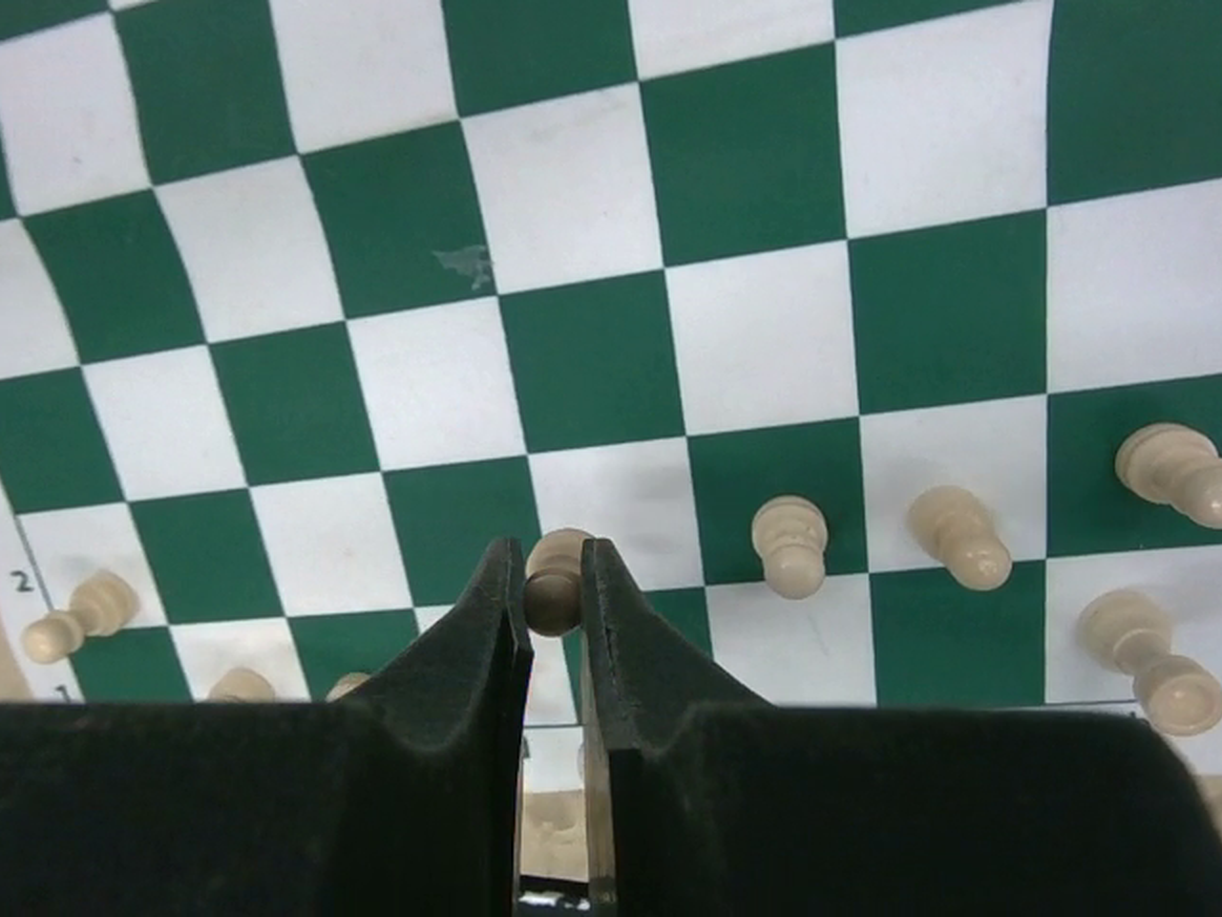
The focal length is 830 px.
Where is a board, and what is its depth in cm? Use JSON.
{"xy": [365, 285], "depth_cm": 18.7}
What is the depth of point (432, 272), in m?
0.183
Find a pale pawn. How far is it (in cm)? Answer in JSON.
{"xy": [1123, 629], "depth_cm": 17.2}
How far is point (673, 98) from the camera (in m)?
0.163
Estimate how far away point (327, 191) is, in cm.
18.2
